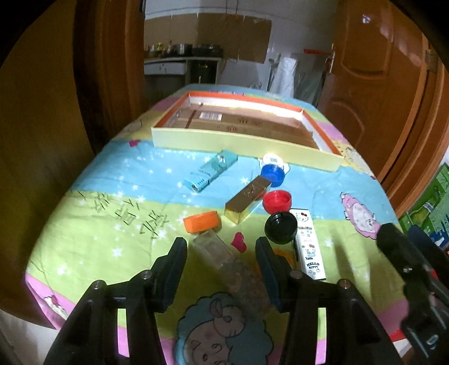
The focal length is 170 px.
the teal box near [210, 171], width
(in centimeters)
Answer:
2 centimeters wide.
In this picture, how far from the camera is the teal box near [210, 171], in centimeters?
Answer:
It's roughly 20 centimeters from the lens.
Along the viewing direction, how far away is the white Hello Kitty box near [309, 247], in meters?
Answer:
Around 0.14 meters.
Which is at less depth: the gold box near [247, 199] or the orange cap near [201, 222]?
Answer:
The orange cap is nearer the lens.
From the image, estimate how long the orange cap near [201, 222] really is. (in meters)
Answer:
Maybe 0.03 meters.
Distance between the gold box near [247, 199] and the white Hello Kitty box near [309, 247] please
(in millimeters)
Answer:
Around 75 millimeters.
